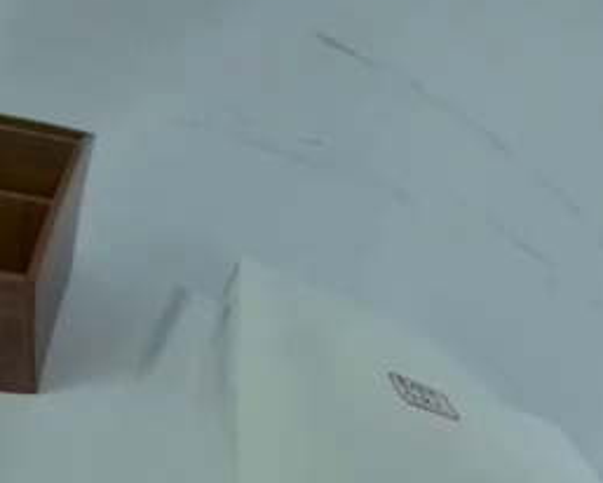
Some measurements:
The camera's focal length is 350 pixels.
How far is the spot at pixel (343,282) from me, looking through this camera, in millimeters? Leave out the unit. 573
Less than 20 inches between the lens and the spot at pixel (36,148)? Yes
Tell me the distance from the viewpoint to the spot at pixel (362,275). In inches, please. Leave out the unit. 22.5
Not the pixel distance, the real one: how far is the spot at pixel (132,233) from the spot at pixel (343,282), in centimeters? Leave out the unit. 33.8
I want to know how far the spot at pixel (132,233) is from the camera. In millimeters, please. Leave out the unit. 537
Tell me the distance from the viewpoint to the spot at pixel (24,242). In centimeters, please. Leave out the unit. 19.8
